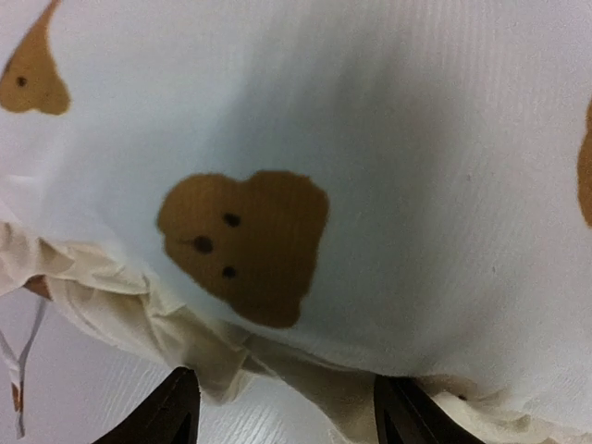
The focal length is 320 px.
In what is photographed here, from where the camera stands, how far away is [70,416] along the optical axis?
0.20m

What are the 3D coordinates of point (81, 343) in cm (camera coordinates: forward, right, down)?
(22.0, -17.9, 10.4)

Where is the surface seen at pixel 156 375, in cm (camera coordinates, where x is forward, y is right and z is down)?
(21.4, -10.3, 11.9)

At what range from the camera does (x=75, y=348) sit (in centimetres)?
21.9

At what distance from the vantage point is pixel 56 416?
0.19 m

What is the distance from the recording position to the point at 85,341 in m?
0.22

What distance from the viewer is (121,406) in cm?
20.3

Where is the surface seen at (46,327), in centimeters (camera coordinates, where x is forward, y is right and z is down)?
(22.3, -22.4, 9.7)

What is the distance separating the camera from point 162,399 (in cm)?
7.3

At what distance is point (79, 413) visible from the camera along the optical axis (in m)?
0.20

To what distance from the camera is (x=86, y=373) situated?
0.693 ft

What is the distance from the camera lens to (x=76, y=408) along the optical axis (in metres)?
0.20
